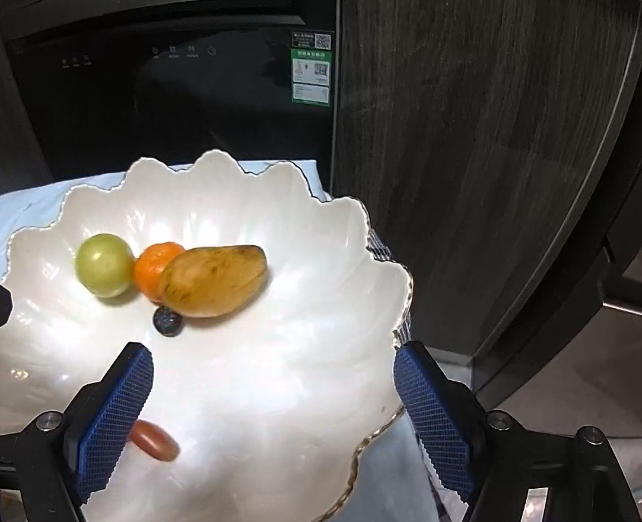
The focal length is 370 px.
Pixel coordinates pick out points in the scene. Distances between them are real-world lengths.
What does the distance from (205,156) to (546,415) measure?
2.203 ft

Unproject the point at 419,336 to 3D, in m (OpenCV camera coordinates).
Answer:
(0.190, 0.144, 0.675)

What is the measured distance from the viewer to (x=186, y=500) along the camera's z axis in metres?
0.157

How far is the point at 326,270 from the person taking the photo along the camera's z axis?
0.798 ft

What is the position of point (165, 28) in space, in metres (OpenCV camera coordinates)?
(-0.178, -0.280, 0.344)

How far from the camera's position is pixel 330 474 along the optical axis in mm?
141

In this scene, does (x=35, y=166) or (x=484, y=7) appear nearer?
(x=484, y=7)

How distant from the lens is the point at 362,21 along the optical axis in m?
0.306

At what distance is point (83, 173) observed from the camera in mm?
578

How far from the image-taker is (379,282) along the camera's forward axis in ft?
0.683

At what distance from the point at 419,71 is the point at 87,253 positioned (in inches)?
13.71

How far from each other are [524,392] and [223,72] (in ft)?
2.039

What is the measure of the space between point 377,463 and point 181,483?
0.111m

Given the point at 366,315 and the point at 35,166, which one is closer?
the point at 366,315

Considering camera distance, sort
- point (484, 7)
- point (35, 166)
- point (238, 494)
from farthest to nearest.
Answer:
point (35, 166) > point (484, 7) > point (238, 494)

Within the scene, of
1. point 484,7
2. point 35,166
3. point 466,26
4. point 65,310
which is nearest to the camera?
point 65,310

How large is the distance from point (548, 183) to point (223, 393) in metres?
0.412

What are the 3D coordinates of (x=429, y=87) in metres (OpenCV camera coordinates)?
(0.119, -0.178, 0.340)

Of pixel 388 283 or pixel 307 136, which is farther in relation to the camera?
pixel 307 136

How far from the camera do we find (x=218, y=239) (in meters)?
0.280

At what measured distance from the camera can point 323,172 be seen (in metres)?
0.457

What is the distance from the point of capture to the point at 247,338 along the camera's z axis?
23.7 centimetres

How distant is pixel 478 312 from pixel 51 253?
59.6 cm
